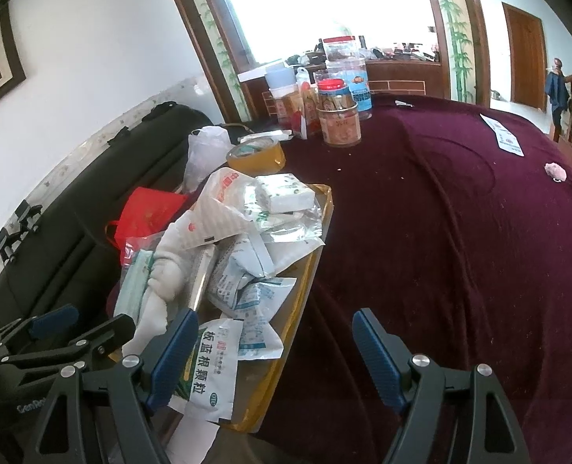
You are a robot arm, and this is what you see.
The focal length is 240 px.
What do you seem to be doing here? Probably picking or sorting packets
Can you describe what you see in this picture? A tray piled with plastic packets and pouches sits beside an open black case, with some stacked plastic containers behind it and my dark gripper fingers in the foreground.
How far is the surface at (411, 155) from me, looking through this camera? Give it in inches. Leave out the unit. 15.3
how far past the white sachet at (209, 368) is the surface at (385, 219), depth-wise
Give it in inches. Leave out the unit. 5.7
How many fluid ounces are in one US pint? 16 fluid ounces
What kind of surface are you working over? A table with a dark maroon cloth
